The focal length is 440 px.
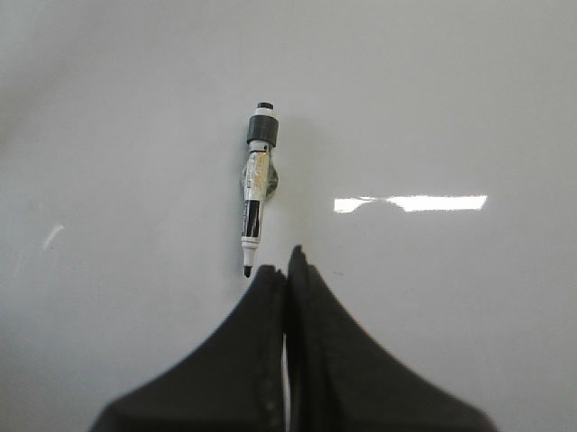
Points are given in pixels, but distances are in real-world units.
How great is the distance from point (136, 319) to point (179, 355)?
0.046 meters

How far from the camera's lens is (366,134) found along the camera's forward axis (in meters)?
0.371

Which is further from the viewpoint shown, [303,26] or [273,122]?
[303,26]

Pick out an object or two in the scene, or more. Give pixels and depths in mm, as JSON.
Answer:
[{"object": "marker", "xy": [256, 189], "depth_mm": 344}]

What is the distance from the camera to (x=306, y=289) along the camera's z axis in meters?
0.107

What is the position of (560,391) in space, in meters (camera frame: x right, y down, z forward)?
(0.206, 0.148, 0.337)

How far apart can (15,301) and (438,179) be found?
35.9 centimetres

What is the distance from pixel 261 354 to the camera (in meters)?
0.076

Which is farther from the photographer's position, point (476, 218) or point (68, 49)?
point (68, 49)

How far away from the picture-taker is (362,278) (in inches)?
13.99

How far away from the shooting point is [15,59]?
0.392m

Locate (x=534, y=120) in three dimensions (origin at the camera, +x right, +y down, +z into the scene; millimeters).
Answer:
(201, -62, 366)

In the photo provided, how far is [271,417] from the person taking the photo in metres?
0.063

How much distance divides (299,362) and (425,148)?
0.995 feet

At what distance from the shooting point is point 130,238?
367 mm

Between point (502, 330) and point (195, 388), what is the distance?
0.342 metres

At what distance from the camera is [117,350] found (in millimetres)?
356
